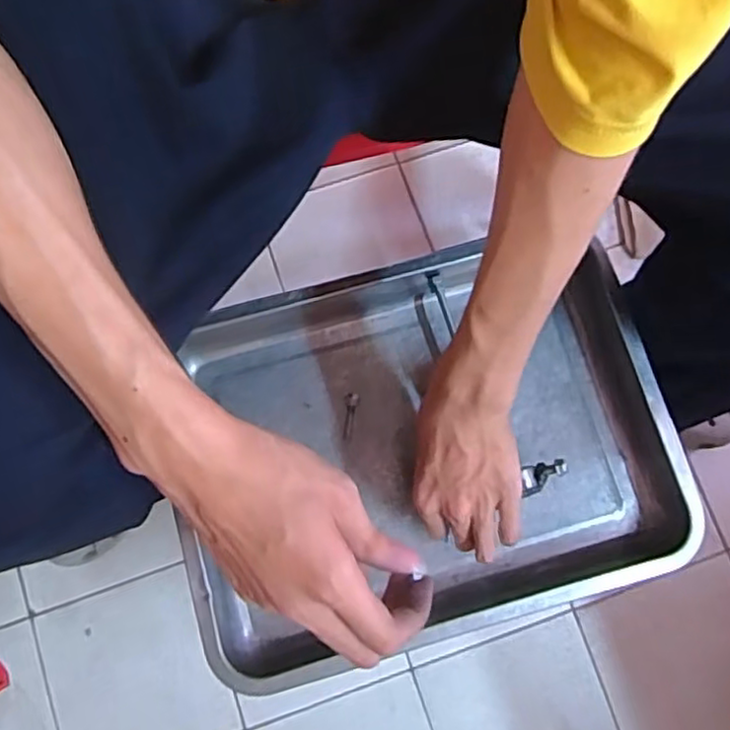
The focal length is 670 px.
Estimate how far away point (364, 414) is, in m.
0.520
